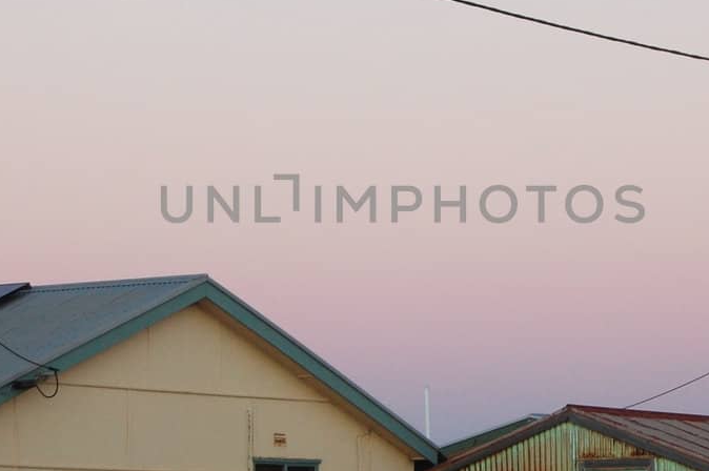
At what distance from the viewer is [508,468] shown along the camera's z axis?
87.9 ft

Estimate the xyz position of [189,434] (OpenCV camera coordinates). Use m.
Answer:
(-2.07, 2.50, 24.46)

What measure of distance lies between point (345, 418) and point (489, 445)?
2.07 meters

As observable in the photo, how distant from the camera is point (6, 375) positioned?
22.0 m

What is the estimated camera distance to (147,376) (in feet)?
78.9

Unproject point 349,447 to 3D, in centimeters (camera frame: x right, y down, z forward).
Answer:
(-6, 291, 2672)

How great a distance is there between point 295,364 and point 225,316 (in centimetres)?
134

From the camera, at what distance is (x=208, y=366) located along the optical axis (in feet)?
81.5

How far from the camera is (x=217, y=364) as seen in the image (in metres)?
25.0

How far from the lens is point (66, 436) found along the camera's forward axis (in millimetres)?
22929

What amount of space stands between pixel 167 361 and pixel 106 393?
3.52 ft

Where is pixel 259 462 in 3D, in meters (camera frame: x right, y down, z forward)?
(-1.24, 2.95, 25.36)

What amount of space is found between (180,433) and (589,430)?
5572 mm

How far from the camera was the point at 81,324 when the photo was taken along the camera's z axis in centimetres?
2390

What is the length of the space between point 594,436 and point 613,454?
40cm

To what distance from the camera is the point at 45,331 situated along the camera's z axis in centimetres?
2403

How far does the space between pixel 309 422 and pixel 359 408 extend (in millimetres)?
834

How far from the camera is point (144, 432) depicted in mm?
23912
